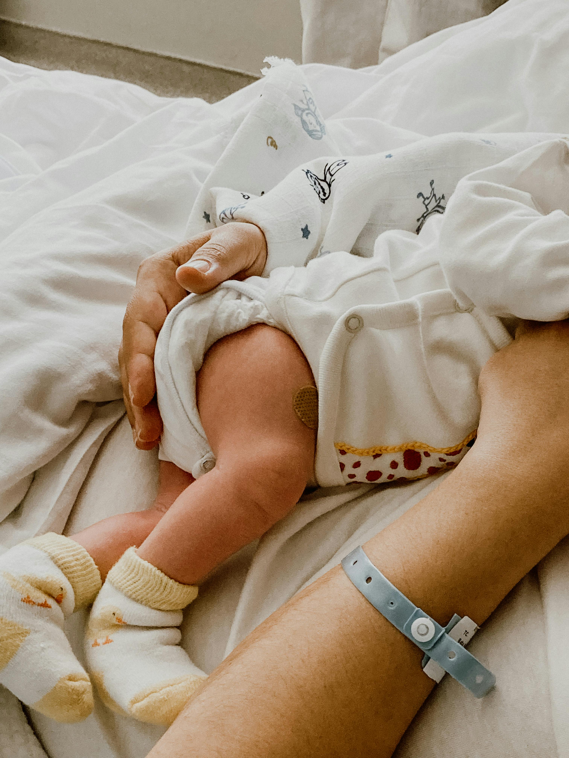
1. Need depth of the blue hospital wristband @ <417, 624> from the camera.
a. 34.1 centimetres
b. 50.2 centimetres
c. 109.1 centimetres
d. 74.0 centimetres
a
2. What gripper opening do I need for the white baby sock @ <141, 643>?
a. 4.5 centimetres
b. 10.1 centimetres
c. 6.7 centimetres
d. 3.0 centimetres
a
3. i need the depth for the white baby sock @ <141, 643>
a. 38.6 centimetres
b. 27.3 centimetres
a
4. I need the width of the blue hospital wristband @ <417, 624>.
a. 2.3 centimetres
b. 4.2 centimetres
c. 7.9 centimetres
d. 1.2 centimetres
d
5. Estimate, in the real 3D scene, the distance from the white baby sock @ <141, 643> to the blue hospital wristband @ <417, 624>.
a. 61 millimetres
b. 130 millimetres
b
